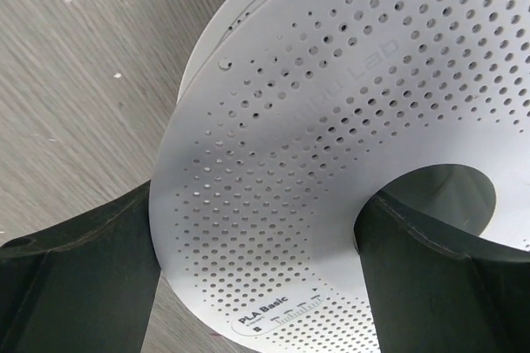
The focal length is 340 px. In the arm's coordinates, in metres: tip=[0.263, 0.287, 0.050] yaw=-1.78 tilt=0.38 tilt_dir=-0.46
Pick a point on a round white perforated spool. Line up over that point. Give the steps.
Round white perforated spool: pixel (387, 60)
Spot straight below the gripper: (261, 184)
Gap right in the picture ~ 0.029 m
Gap up in the picture ~ 0.064 m
Picture right, in the arm's axes = (cos(yaw), sin(yaw)) = (cos(-1.78), sin(-1.78)) = (-0.208, -0.978)
Picture up, in the arm's axes = (-sin(yaw), cos(yaw)) = (0.978, -0.208)
Move = gap right * picture right + gap up * picture up = 0.029 * (-0.208, -0.978) + 0.064 * (0.978, -0.208) = (0.057, -0.042) m
Target = tip + move = (0.263, 0.287) + (0.057, -0.042) = (0.320, 0.245) m
Distance to move = sqrt(0.057**2 + (-0.042)**2) = 0.071 m
Lined up before moving (within 0.02 m)? 0.071 >= 0.02, so no
